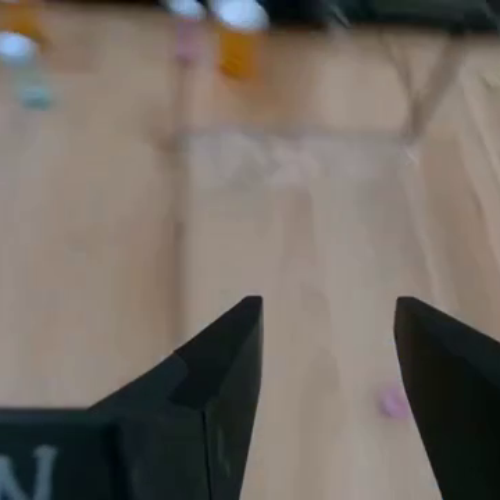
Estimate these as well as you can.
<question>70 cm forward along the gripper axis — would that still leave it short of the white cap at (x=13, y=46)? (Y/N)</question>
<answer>N</answer>
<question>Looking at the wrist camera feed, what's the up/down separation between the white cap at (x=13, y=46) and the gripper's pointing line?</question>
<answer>8.2 cm up</answer>
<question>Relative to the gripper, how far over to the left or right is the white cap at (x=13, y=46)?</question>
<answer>23.8 cm to the left</answer>
